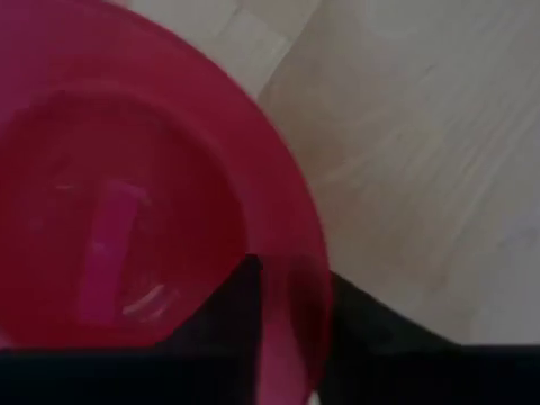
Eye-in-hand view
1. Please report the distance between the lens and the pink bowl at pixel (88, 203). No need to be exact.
4 in
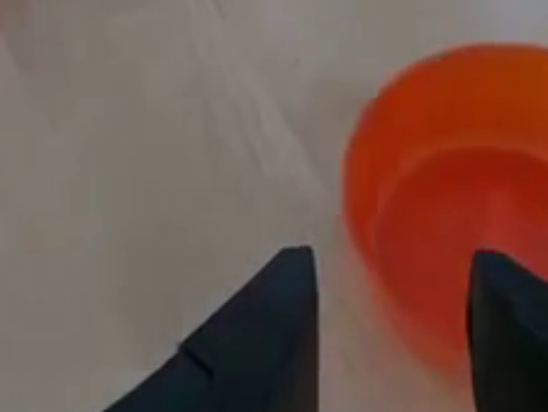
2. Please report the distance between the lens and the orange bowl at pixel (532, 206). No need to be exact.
12 in
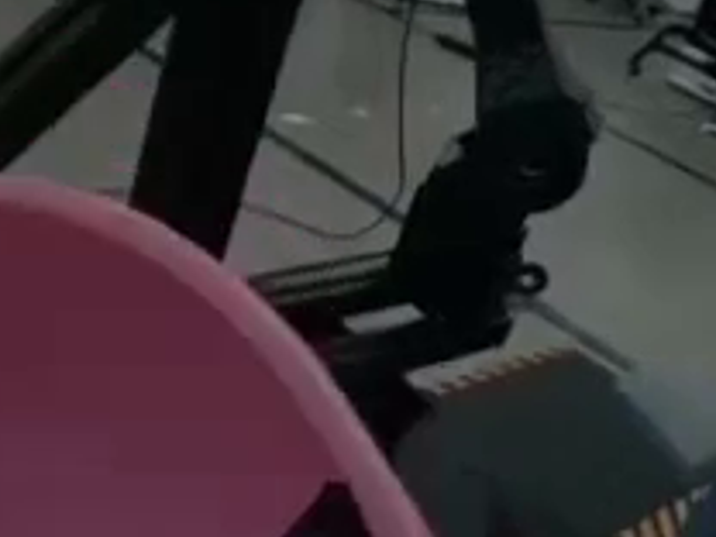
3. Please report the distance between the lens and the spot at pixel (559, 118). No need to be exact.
23 in
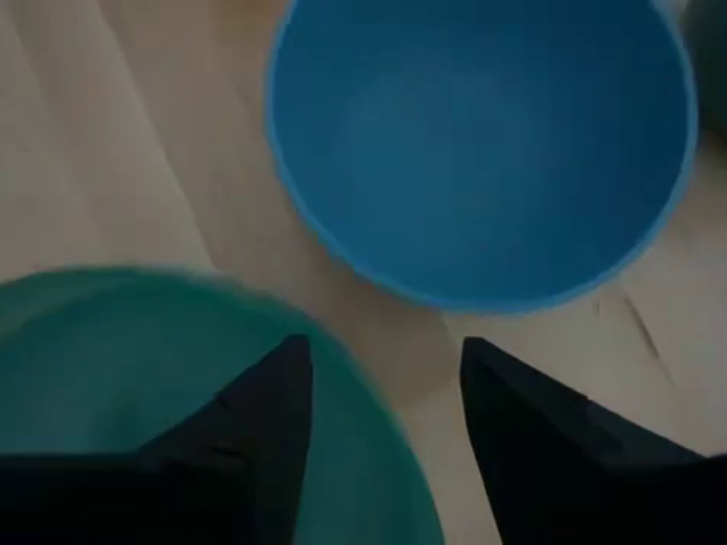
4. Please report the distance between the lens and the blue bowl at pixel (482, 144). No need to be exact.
9 in
